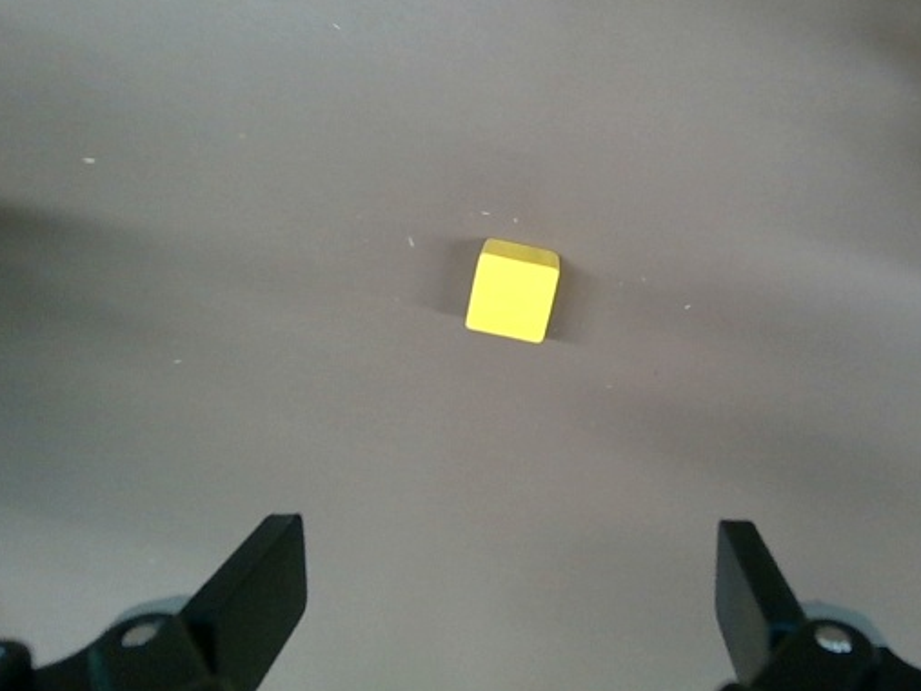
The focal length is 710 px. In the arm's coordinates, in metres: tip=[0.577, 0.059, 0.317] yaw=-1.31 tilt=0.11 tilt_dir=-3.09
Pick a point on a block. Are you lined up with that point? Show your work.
Block: at (514, 291)
Going straight down, the gripper lands at: (551, 280)
Gap right in the image ~ -0.022 m
Gap up in the image ~ -0.006 m
Image right, in the arm's axes = (cos(yaw), sin(yaw)) = (cos(-1.31), sin(-1.31)) = (0.258, -0.966)
Image up, in the arm's axes = (-sin(yaw), cos(yaw)) = (0.966, 0.258)
Move = gap right * image right + gap up * image up = -0.022 * (0.258, -0.966) + (-0.006) * (0.966, 0.258) = (-0.011, 0.020) m
Goal = tip + move = (0.577, 0.059) + (-0.011, 0.020) = (0.566, 0.079) m
Length of the move = sqrt((-0.011)**2 + 0.020**2) = 0.023 m
Lined up (within 0.02 m)? 0.023 >= 0.02, so no
